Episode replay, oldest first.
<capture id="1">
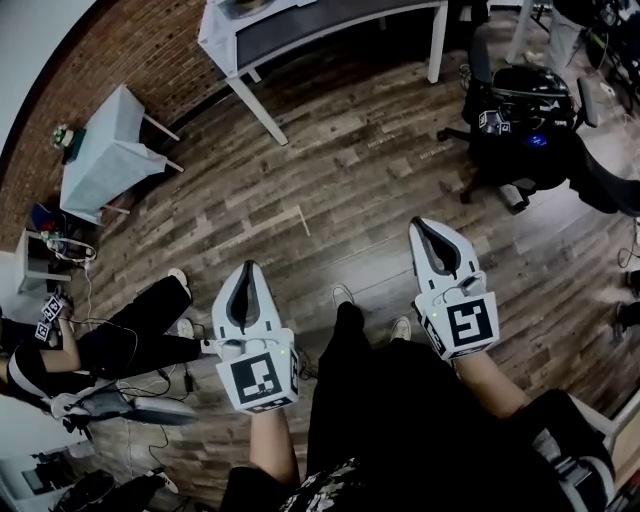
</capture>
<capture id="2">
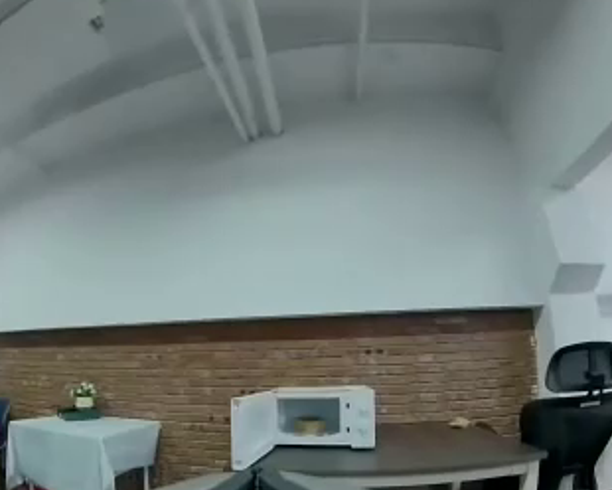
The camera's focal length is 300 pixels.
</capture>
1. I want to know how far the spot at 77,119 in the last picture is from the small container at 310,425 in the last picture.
about 9.2 feet
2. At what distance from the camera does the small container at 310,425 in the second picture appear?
about 3.8 feet
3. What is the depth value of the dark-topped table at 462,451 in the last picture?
about 3.1 feet
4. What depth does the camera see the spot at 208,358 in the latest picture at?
about 5.6 feet
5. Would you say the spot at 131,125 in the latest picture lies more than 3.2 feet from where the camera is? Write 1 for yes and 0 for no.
1
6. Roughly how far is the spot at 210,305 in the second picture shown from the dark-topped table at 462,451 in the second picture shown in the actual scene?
about 4.9 feet
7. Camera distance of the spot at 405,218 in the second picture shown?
about 6.1 feet
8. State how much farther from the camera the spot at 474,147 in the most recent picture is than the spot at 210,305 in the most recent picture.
about 1.2 feet
